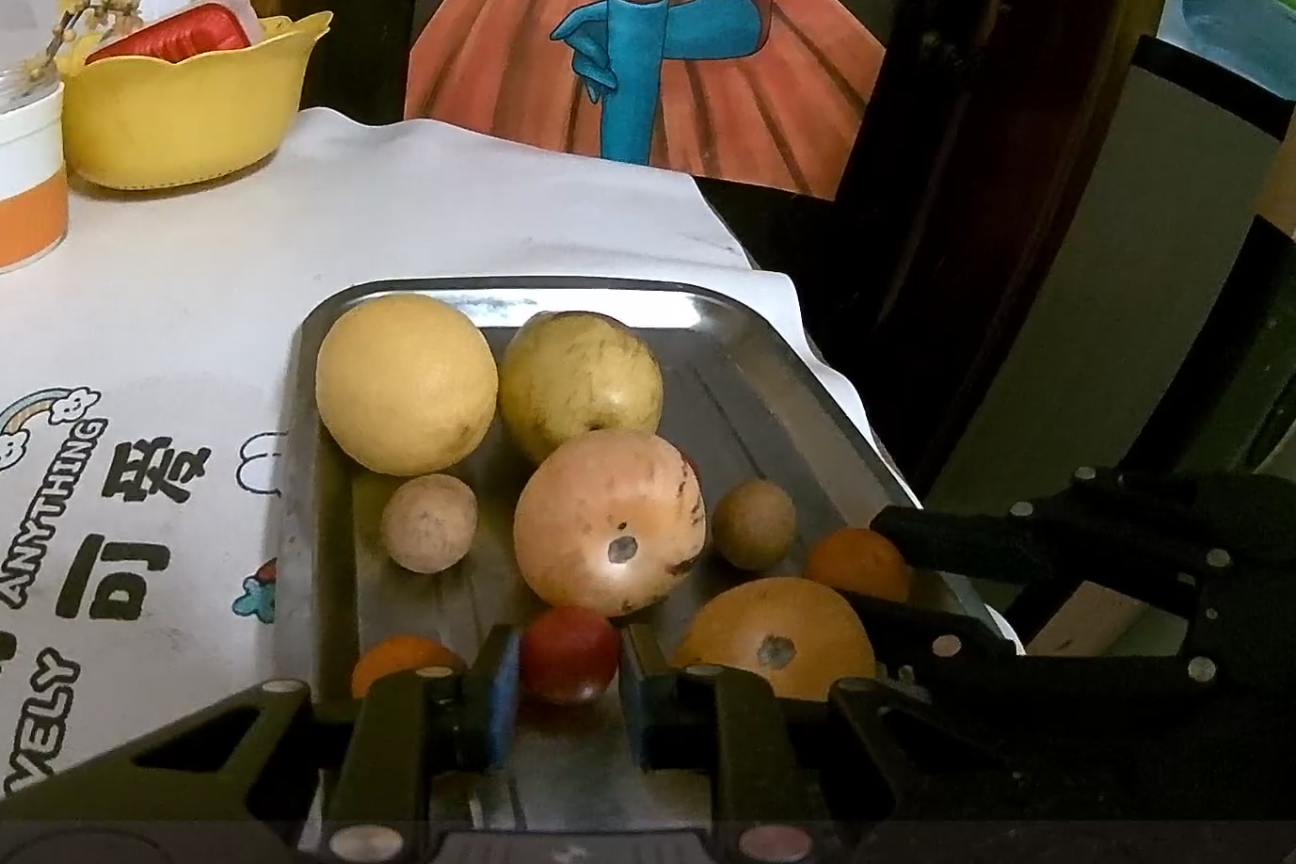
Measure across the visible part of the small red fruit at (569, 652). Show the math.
True span ≈ 2.3 cm
Endpoints: (569, 606), (569, 706)
Span in the image = 706 − 606 = 100 px
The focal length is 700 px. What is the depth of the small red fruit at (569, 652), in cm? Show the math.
Distance = focal length × true span ÷ span in the image = 700 × 2.3 ÷ 100 = 16.1 cm
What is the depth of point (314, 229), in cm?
35.1
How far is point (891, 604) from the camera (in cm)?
16.0
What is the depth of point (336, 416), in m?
0.20
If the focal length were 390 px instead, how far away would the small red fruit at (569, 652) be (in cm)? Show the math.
Distance = focal length × true span ÷ span in the image = 390 × 2.3 ÷ 100 = 9.0 cm
